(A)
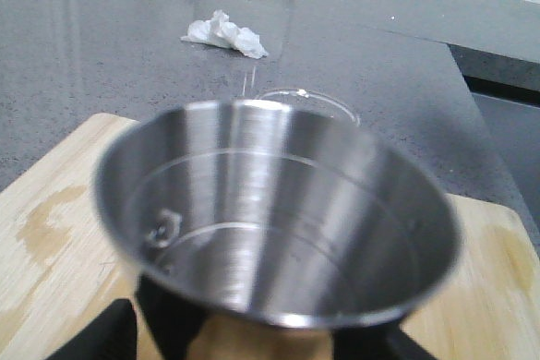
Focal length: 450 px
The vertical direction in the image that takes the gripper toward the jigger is up.
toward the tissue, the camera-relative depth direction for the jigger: farther
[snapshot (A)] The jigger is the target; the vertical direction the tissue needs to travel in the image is down.
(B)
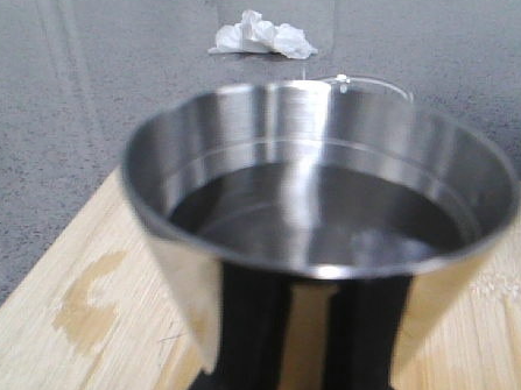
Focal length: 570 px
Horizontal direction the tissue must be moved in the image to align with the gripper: right.
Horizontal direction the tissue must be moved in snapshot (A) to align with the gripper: right.
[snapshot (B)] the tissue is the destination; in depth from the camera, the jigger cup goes farther
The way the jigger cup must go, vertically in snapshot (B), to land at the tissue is up.
